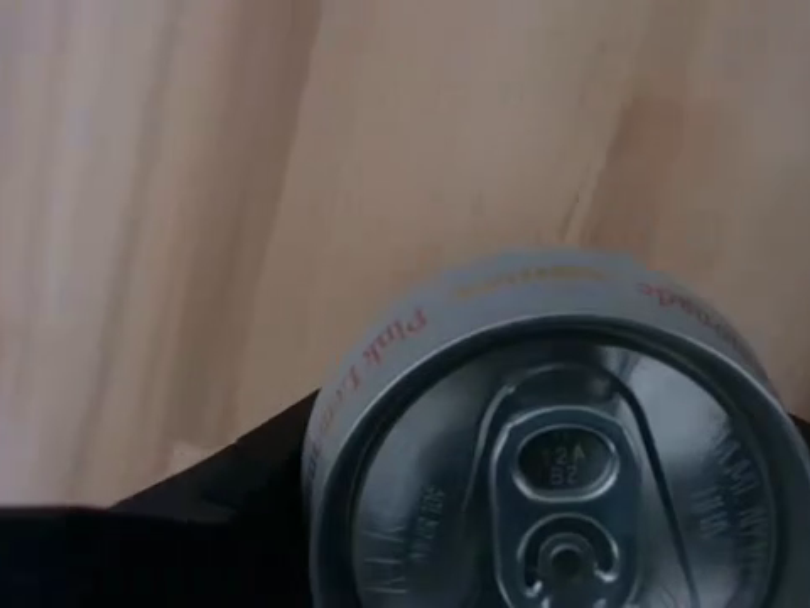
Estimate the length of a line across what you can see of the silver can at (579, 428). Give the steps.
True span ≈ 6.3 cm
Opposite edges: (309, 428), (793, 428)
Span in pixels = 793 − 309 = 484 px
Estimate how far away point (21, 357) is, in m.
0.205
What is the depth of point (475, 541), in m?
0.065
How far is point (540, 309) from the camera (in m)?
0.063
